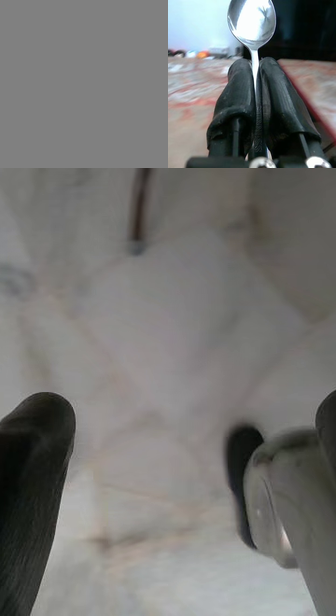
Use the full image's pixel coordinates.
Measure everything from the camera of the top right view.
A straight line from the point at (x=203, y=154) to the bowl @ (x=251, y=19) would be 227 millimetres long.
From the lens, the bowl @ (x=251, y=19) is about 109 millimetres away.
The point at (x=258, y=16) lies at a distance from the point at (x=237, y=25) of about 18 millimetres.
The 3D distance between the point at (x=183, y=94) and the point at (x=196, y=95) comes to 40 millimetres.
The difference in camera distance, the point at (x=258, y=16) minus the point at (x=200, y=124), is -195 millimetres.
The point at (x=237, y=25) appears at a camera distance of 110 millimetres.
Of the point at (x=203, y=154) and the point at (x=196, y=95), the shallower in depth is the point at (x=203, y=154).
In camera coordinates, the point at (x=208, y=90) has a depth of 457 millimetres.
